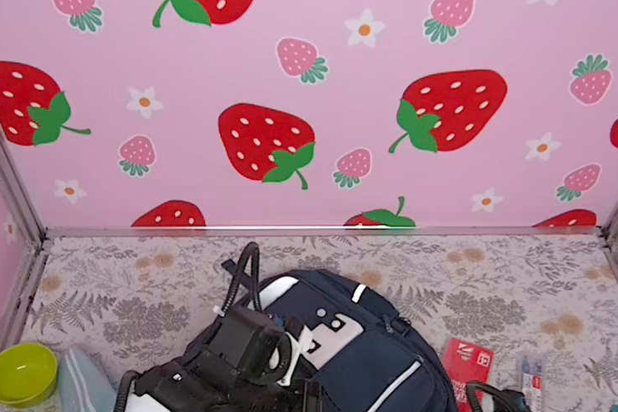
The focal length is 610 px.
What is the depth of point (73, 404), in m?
0.946
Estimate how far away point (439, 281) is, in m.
1.168
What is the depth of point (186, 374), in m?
0.598
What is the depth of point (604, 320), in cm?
110.9
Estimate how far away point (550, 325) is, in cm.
109.7
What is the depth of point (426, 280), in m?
1.166
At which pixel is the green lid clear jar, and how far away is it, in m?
(36, 372), 0.995 m
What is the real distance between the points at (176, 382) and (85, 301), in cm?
62.0
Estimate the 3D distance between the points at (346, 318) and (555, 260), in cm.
47.9
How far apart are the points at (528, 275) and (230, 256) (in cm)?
58.3
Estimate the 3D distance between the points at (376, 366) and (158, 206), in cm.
58.0
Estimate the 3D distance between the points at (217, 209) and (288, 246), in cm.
16.7
